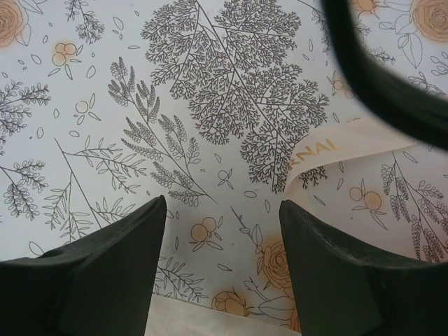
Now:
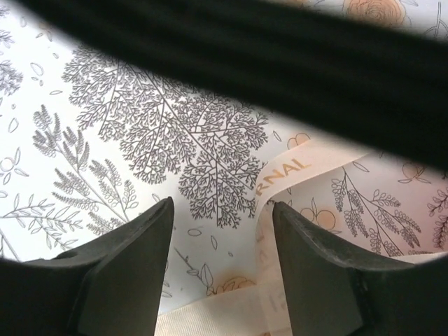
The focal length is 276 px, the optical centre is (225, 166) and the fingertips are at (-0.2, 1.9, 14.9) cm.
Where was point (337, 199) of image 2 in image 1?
[385, 184]
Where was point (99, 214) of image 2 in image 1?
[163, 165]
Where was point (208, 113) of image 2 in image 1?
[275, 87]
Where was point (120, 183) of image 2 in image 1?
[185, 139]
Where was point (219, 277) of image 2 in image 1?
[268, 238]
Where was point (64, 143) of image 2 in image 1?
[136, 95]
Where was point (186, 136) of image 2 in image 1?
[252, 105]
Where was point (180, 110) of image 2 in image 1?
[248, 80]
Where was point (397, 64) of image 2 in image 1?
out of view
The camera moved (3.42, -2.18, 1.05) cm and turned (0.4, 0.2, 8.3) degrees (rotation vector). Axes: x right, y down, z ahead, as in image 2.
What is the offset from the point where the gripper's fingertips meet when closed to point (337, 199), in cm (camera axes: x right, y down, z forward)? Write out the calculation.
Same point in image 1: (385, 184)
Lens distortion: small
Corrected for the turn = (385, 184) rotated by (-0.4, -0.2, -8.3) degrees = (385, 163)
Disparity in x = 385 - 337 = 48 px
Pixels from centre = 385 - 225 = 160 px
Depth = (focal length · move right - pixels from centre · move ahead) / disparity = (276 · 3.42 - 160 · 1.05) / 48 = (943.92 - 168) / 48 = 775.92 / 48 = 16.2 cm
Right of the camera = (x - centre x) · depth / focal length = (337 - 225) · 16.2 / 276 = 6.6 cm
Down from the camera = (y - centre y) · depth / focal length = (199 - 166) · 16.2 / 276 = 1.9 cm
From the fingertips = (right, down, depth) - fingertips = (6.6, 1.9, 16.2) - (-0.2, 1.9, 14.9) = (6.8, 0.0, 1.3) cm
Is that point where the fingertips would close? no
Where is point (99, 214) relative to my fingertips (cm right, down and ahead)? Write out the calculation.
Same point in image 1: (163, 165)
Lens distortion: small
Corrected for the turn = (163, 165) rotated by (-0.4, -0.2, -8.3) degrees = (163, 176)
Disparity in x = 163 - 99 = 64 px
Pixels from centre = 163 - 225 = -62 px
Depth = (focal length · move right - pixels from centre · move ahead) / disparity = (276 · 3.42 - (-62) · 1.05) / 64 = (943.92 - (-65.1)) / 64 = 1009.02 / 64 = 15.8 cm
Right of the camera = (x - centre x) · depth / focal length = (99 - 225) · 15.8 / 276 = -7.2 cm
Down from the camera = (y - centre y) · depth / focal length = (214 - 166) · 15.8 / 276 = 2.7 cm
From the fingertips = (right, down, depth) - fingertips = (-7.2, 2.7, 15.8) - (-0.2, 1.9, 14.9) = (-7.0, 0.8, 0.9) cm
Is that point where the fingertips would close? no
